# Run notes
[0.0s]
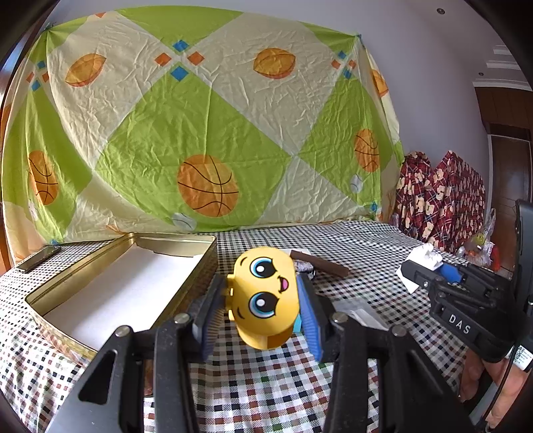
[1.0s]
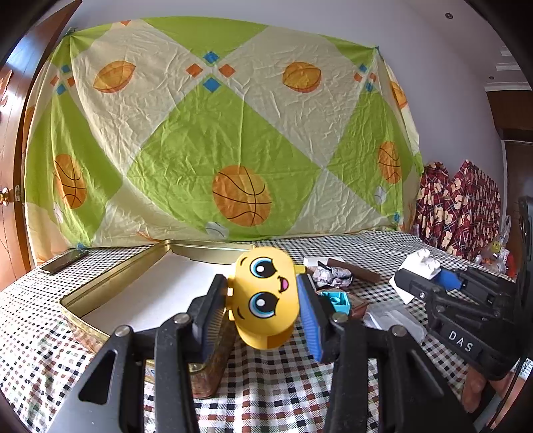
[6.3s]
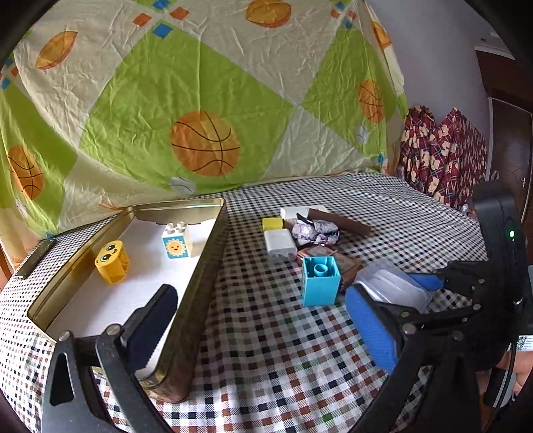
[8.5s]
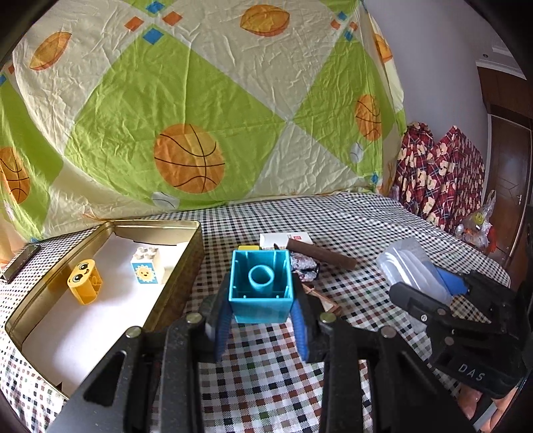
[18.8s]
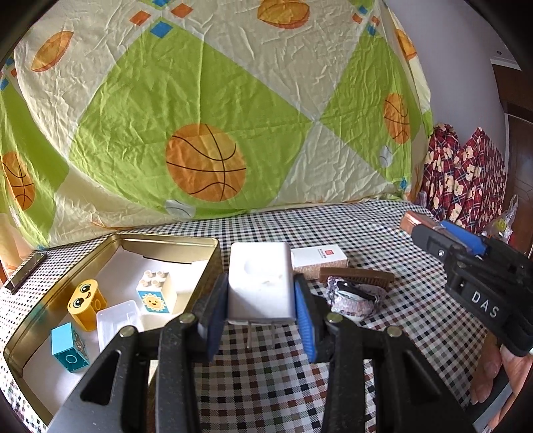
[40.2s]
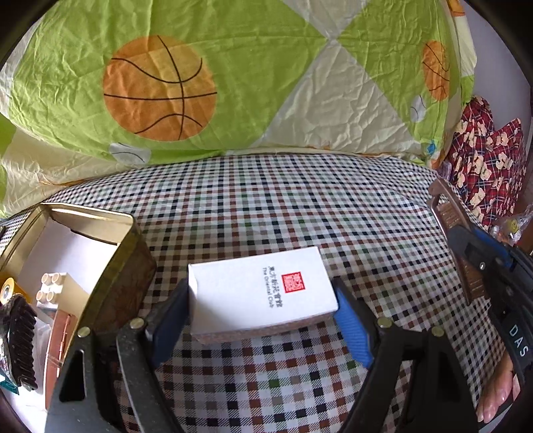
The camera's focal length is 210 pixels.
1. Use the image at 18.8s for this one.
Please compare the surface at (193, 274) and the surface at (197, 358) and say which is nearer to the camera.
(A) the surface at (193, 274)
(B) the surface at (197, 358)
B
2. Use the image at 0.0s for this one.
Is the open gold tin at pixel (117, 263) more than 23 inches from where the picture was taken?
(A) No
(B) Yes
A
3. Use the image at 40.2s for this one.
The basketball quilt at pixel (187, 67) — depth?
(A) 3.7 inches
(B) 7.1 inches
B
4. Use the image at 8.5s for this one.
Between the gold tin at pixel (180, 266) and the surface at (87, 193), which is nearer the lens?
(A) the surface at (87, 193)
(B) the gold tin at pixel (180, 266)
B
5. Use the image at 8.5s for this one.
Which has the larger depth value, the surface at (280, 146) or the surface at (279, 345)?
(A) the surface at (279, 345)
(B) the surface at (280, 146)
B
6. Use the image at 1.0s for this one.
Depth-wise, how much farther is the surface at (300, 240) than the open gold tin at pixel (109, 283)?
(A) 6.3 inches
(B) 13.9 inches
B
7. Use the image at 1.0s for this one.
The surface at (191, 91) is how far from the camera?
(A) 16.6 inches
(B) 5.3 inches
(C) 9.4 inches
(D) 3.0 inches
A
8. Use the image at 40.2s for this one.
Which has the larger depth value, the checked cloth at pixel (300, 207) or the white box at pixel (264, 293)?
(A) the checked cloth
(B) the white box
A
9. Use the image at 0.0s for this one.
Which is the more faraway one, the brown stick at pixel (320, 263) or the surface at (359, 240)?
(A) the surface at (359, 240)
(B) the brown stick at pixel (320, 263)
A
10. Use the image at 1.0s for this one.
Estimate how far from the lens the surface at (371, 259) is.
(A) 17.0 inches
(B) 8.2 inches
A
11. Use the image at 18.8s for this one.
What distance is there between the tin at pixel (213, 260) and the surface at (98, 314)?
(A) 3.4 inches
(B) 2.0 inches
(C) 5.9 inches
C
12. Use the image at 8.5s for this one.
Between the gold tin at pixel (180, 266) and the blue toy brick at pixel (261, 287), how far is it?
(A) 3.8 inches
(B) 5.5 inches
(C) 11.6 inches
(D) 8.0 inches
B
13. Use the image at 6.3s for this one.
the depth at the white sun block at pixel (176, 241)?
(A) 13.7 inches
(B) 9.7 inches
B
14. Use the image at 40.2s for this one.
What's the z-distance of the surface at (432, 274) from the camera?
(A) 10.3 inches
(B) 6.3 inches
B
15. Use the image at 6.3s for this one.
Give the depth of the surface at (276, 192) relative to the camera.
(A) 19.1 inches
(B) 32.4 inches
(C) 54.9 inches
A
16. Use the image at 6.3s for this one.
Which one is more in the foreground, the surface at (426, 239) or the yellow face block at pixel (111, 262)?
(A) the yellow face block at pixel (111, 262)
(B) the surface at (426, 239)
A
